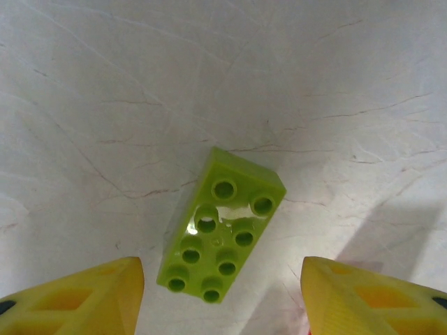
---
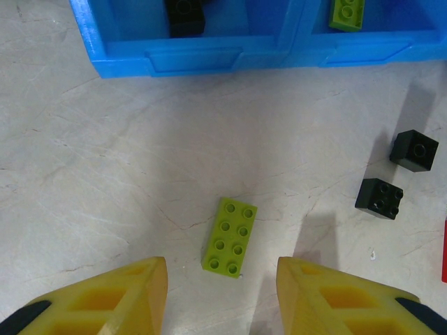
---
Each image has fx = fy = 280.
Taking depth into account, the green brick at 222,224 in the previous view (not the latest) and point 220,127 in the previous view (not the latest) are 0.040 metres apart.
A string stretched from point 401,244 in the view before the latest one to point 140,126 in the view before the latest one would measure 0.140 metres.
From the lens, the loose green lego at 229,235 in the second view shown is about 0.232 metres away.
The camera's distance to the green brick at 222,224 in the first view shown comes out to 0.108 metres.
